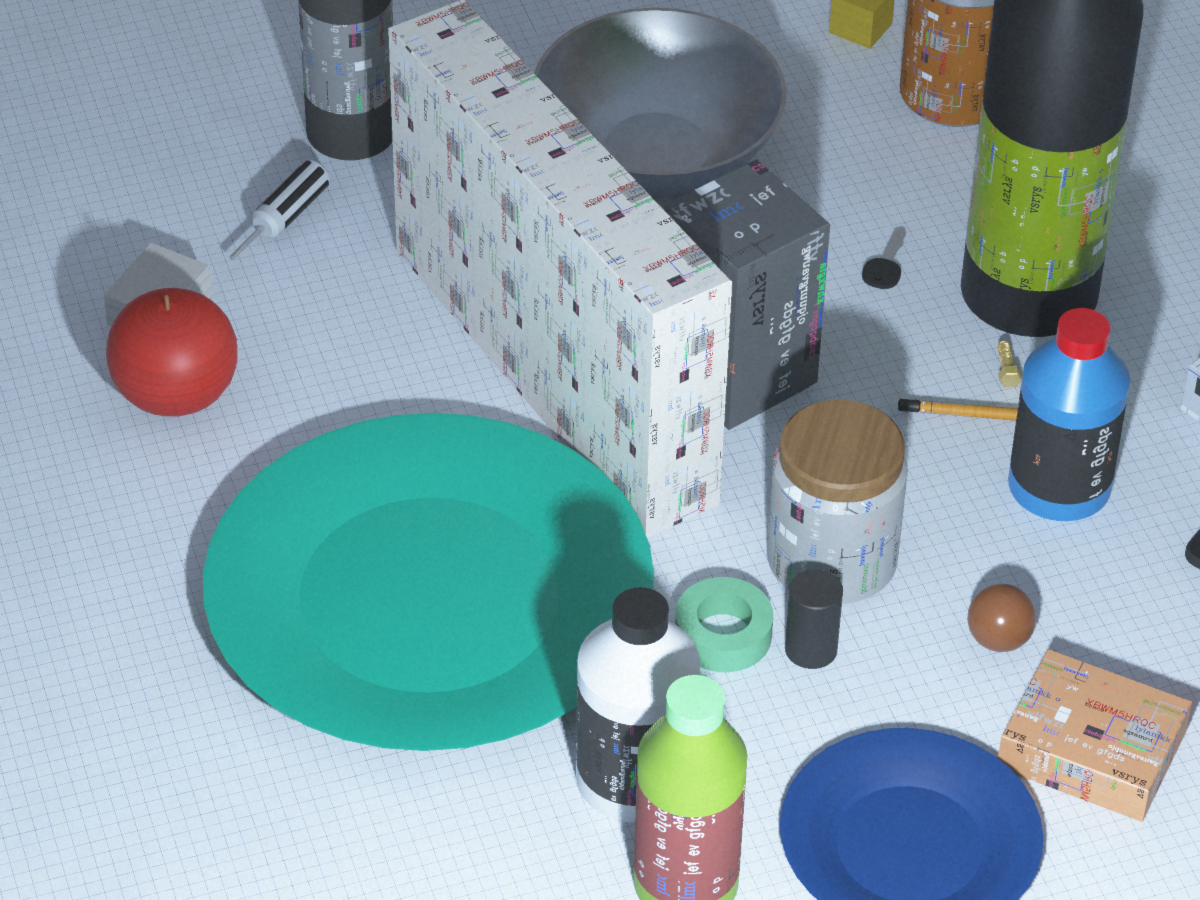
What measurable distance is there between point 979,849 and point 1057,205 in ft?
1.40

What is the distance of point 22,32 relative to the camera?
2458 millimetres

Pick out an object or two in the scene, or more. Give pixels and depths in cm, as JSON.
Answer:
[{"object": "bottle", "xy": [690, 798], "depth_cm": 187.3}, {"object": "screwdriver", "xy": [287, 202], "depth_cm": 231.3}]

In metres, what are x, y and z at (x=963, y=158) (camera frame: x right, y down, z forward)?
(0.240, -0.193, 2.382)

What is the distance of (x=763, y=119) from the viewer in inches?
92.94

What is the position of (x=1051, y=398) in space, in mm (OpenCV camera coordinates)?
(262, -30, 2095)

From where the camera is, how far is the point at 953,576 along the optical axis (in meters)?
2.13

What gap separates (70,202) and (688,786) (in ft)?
2.29

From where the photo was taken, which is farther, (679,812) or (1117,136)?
(1117,136)

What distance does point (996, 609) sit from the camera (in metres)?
2.06

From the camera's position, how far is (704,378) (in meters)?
2.07

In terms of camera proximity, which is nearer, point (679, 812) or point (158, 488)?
point (679, 812)

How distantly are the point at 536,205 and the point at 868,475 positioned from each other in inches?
9.83

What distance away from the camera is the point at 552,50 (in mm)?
2371

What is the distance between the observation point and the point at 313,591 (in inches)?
82.95

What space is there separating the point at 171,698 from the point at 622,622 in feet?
0.98

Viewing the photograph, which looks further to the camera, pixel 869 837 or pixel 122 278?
pixel 122 278

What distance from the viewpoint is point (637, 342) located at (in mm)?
2042
